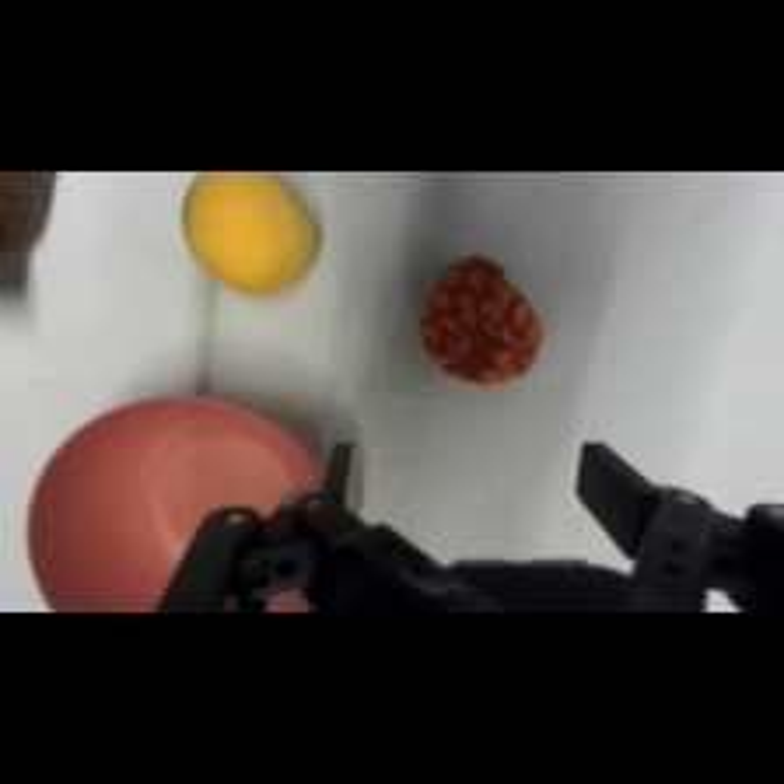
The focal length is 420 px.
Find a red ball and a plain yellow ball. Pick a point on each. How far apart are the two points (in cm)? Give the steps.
Red ball: pixel (481, 323), depth ≈ 22.2 cm
Plain yellow ball: pixel (250, 229), depth ≈ 20.3 cm
Offset in the image plane ≈ 12.2 cm
Depth offset = 22.2 − 20.3 = 1.9 cm
Straight-line distance = √(offset in the image plane² + depth offset²) = √(12.2² + 1.9²) = 12.3 cm
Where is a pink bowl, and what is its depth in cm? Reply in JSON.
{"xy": [148, 509], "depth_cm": 28.1}
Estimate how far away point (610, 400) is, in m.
0.278
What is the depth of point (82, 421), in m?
0.277
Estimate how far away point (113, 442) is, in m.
0.238
